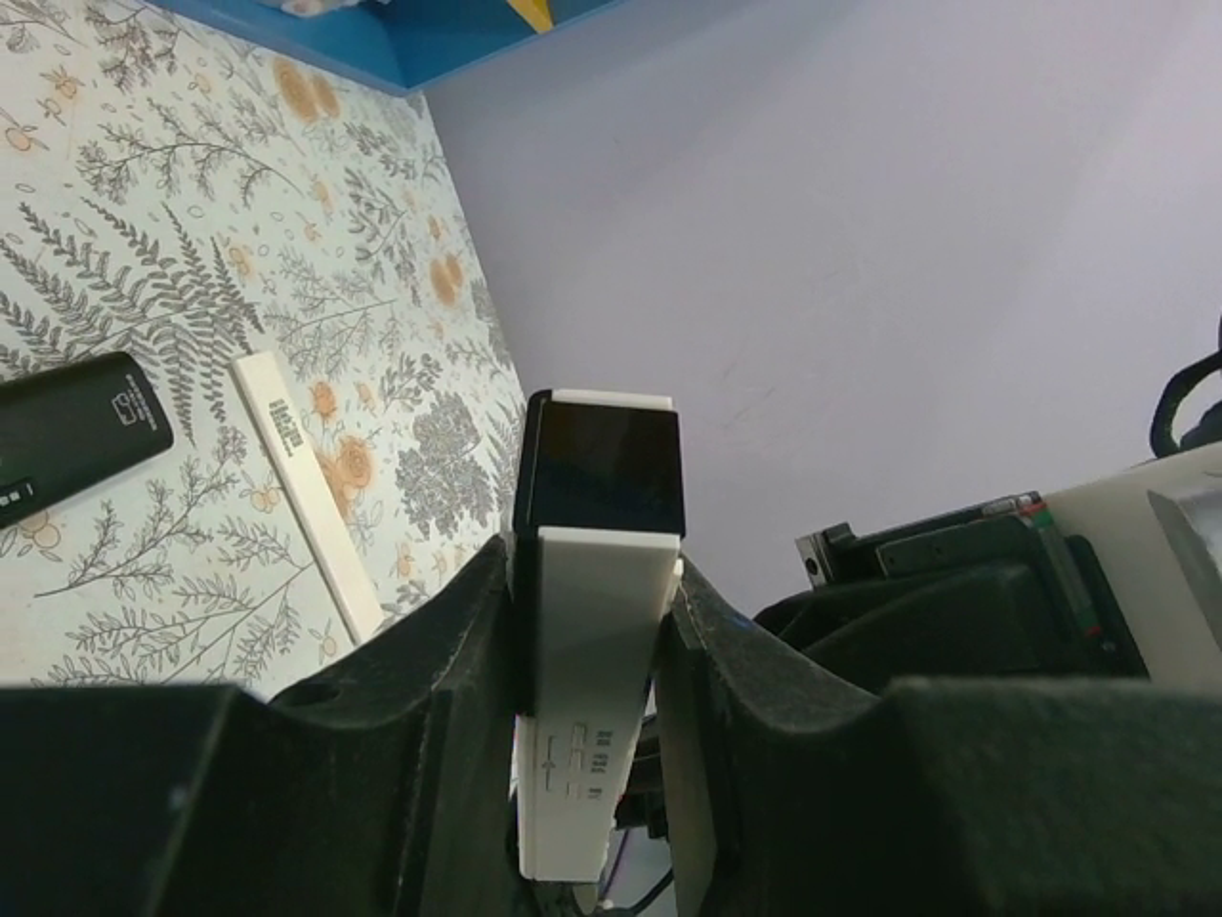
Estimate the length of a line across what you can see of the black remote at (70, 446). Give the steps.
Actual size ≈ 3.8 cm
Opposite edges: (36, 374), (90, 486)
Size in the image = √((90 − 36)² + (486 − 374)²) = 124 px
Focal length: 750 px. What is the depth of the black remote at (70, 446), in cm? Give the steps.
Depth = focal length × actual size ÷ size in the image = 750 × 3.8 ÷ 124 = 23.0 cm
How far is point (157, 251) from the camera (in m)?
0.315
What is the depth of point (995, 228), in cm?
66.7
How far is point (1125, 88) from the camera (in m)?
0.621
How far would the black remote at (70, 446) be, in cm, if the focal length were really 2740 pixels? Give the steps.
Depth = focal length × actual size ÷ size in the image = 2740 × 3.8 ÷ 124 = 84.0 cm
